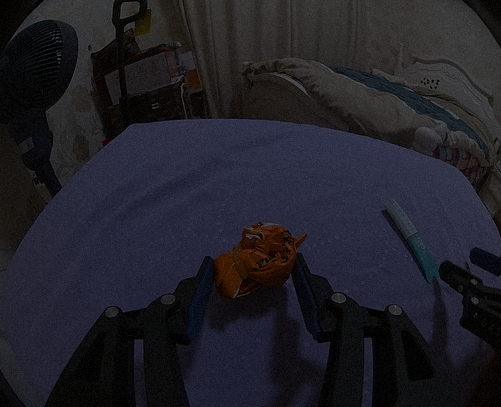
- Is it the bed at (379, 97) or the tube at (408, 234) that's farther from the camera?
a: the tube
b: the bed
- b
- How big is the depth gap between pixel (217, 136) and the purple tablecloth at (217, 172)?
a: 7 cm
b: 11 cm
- a
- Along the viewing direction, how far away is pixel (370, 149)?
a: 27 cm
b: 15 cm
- a
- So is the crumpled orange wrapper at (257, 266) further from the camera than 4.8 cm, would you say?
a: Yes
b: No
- a
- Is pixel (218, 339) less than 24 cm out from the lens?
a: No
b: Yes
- b
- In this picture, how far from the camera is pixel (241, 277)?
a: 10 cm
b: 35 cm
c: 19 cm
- a
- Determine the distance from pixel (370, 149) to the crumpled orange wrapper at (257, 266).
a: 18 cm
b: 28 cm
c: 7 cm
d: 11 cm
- b
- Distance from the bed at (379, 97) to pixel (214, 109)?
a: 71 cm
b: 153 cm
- b
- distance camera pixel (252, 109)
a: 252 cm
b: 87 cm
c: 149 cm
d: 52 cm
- c
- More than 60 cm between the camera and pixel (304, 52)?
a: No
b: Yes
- b
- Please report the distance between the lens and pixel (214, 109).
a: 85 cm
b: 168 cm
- b
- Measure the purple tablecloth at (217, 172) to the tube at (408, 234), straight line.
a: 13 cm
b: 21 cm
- b
